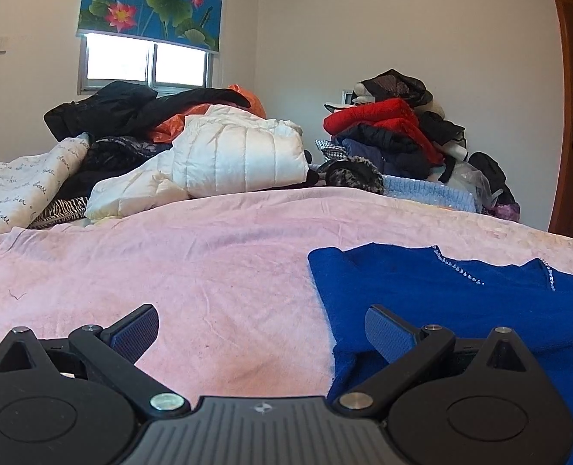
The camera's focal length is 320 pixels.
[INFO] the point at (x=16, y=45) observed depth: 99.3 cm
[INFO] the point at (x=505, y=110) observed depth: 171.4 cm
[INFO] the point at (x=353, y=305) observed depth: 24.4 cm
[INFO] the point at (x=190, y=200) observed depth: 55.8 cm
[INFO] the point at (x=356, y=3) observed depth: 202.3 cm
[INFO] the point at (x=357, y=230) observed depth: 42.7 cm
